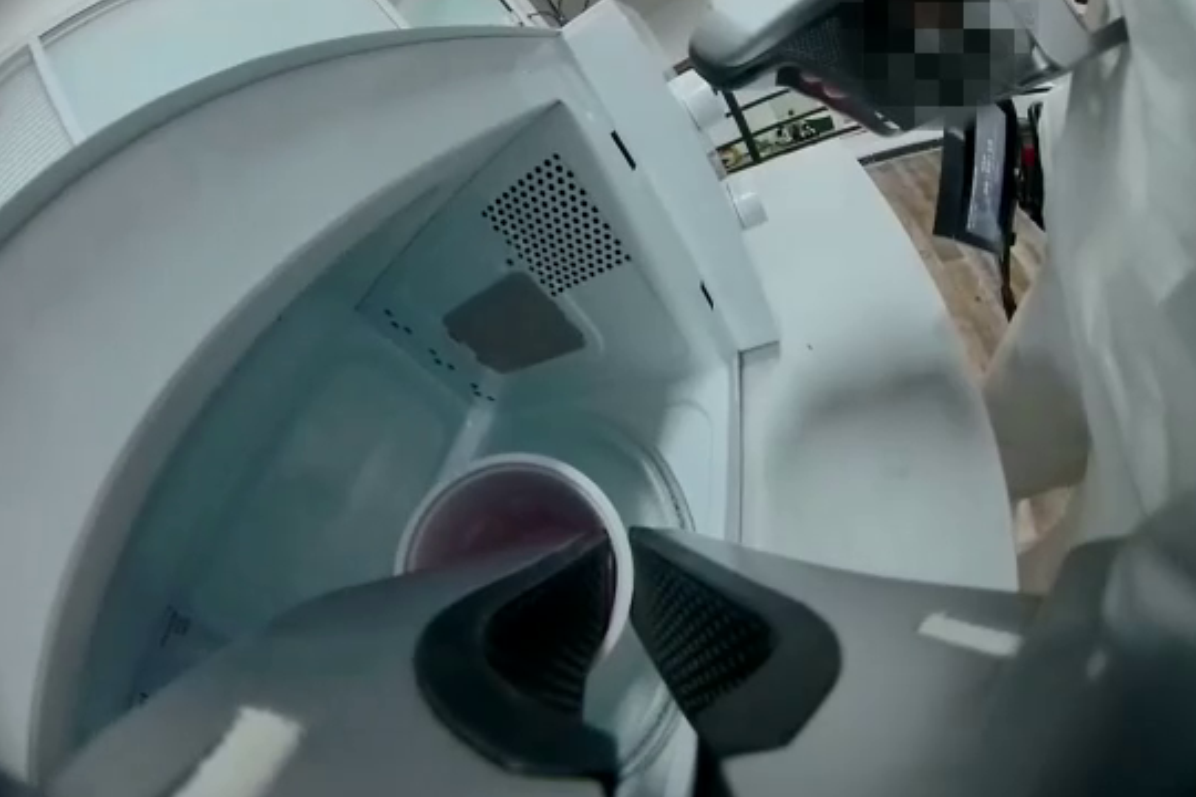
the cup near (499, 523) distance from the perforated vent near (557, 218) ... 14.5 cm
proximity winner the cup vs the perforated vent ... The cup
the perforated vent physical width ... 6.5 cm
